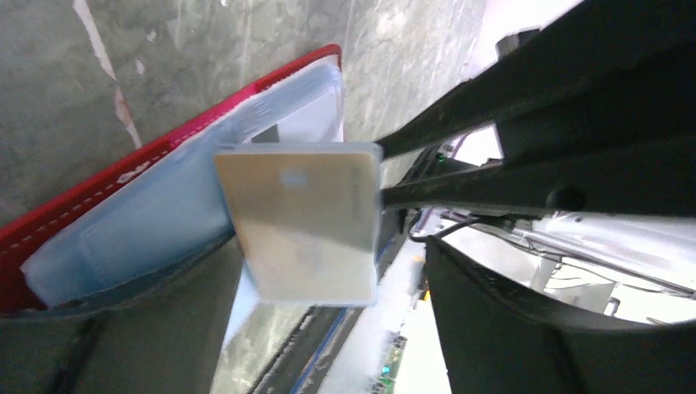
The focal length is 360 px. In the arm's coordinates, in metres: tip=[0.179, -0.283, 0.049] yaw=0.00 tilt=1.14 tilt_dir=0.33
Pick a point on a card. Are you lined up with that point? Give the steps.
Card: pixel (299, 217)
Where the gripper would land, going straight down: (332, 240)
Offset right in the picture ≈ -0.014 m
Offset up in the picture ≈ 0.020 m
Picture right, in the arm's axes = (cos(yaw), sin(yaw)) = (cos(0.00), sin(0.00)) = (1.000, 0.000)
Picture up, in the arm's axes = (-sin(yaw), cos(yaw)) = (0.000, 1.000)
Move = offset right * picture right + offset up * picture up = -0.014 * (1.000, 0.000) + 0.020 * (0.000, 1.000) = (-0.014, 0.020) m
Goal = tip + move = (0.179, -0.283) + (-0.014, 0.020) = (0.165, -0.263) m
Distance to move = sqrt((-0.014)^2 + 0.020^2) = 0.024 m
Lined up (within 0.02 m)? 0.024 >= 0.02, so no
